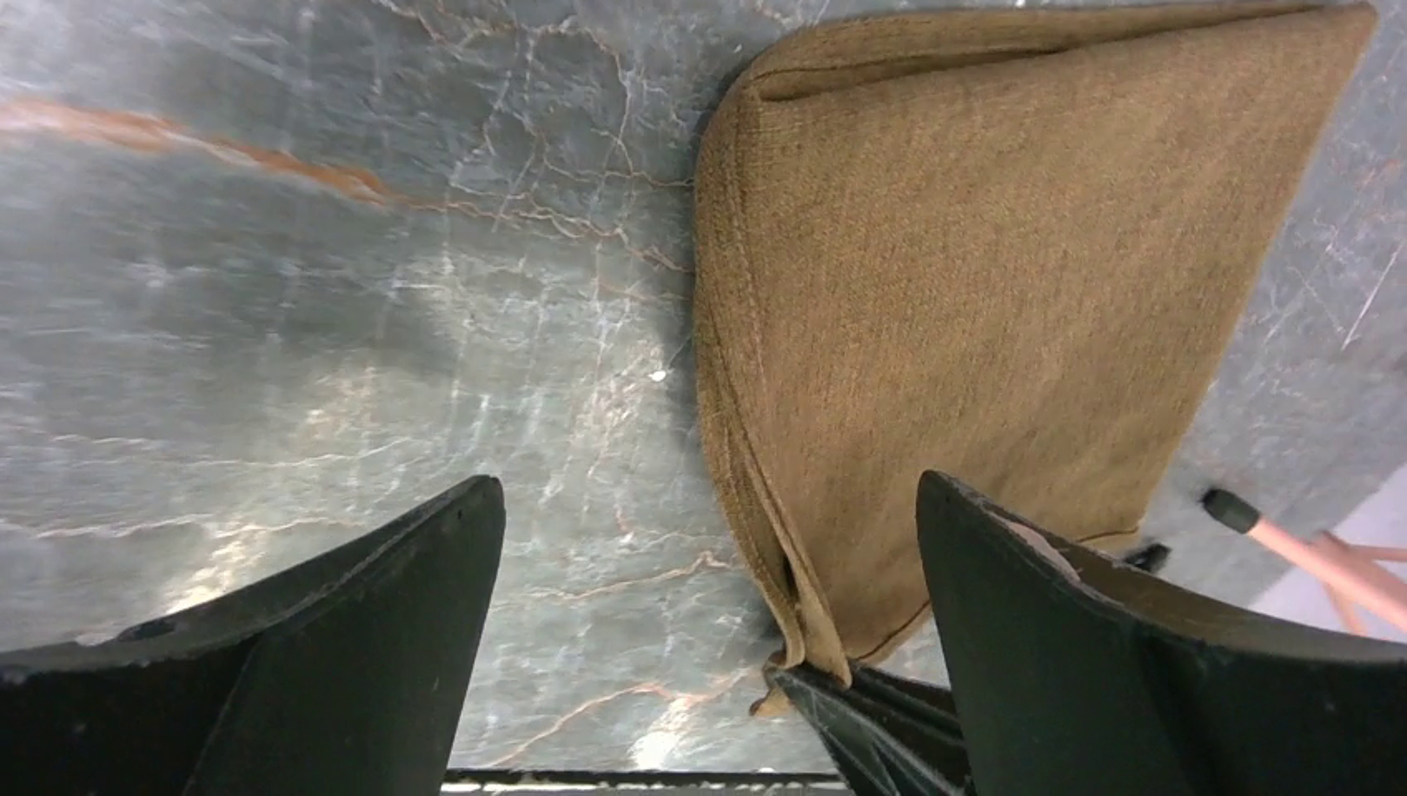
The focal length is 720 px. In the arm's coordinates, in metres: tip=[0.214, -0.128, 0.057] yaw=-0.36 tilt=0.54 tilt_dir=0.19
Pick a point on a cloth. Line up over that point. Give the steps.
Cloth: pixel (994, 183)
Where the gripper would land: (617, 373)
Error right in the image ≈ 0.111 m
Error up in the image ≈ 0.037 m
Image right, in the arm's axes = (cos(yaw), sin(yaw)) = (cos(-0.36), sin(-0.36)) = (0.936, -0.352)
Image up, in the arm's axes = (-sin(yaw), cos(yaw)) = (0.352, 0.936)
Move = error right * image right + error up * image up = 0.111 * (0.936, -0.352) + 0.037 * (0.352, 0.936) = (0.117, -0.004) m
Goal = tip + move = (0.214, -0.128) + (0.117, -0.004) = (0.331, -0.132) m
Length of the move = sqrt(0.117^2 + (-0.004)^2) = 0.117 m
Lined up before moving (within 0.02 m)? 0.117 >= 0.02, so no
